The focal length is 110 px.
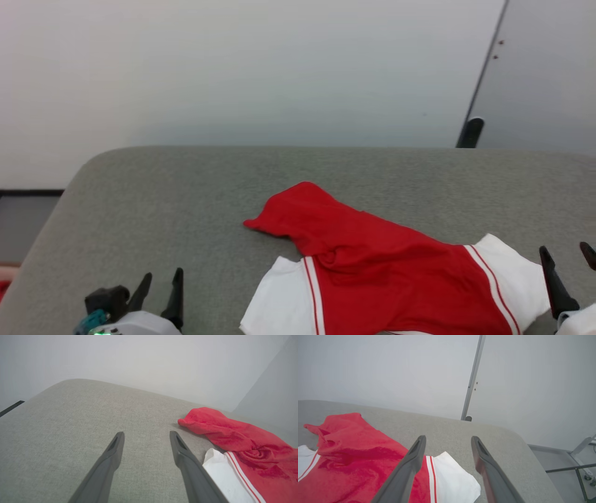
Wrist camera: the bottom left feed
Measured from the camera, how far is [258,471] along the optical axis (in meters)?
0.21

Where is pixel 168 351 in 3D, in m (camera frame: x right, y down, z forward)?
(0.094, -0.293, 0.517)

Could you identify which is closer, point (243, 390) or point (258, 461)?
point (258, 461)

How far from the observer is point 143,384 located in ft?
2.03

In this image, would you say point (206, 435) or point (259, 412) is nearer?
point (206, 435)

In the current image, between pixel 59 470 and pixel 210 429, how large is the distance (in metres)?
0.28

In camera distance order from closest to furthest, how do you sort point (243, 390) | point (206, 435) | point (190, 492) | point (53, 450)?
point (190, 492) < point (53, 450) < point (206, 435) < point (243, 390)

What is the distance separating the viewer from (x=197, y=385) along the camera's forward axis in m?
0.62

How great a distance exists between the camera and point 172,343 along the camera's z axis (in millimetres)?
497

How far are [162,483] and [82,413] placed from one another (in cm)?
22.0

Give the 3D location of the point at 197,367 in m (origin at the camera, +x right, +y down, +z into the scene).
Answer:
(0.247, -0.237, 0.560)

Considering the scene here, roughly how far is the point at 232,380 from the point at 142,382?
47.8 cm

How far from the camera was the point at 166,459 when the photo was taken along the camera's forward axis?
0.20 metres

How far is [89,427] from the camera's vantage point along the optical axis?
229 millimetres

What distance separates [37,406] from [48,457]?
0.15 meters

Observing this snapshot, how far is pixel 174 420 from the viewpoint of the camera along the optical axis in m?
0.29

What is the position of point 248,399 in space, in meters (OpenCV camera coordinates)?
(0.570, -0.090, 0.624)

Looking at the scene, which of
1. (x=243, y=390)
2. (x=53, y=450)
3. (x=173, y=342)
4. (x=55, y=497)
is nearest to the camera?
(x=55, y=497)

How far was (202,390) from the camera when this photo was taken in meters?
0.64

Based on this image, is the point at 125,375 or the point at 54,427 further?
the point at 125,375

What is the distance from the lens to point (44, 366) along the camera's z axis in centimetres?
56.3

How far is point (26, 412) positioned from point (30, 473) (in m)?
0.15

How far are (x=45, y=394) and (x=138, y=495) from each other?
34.4cm
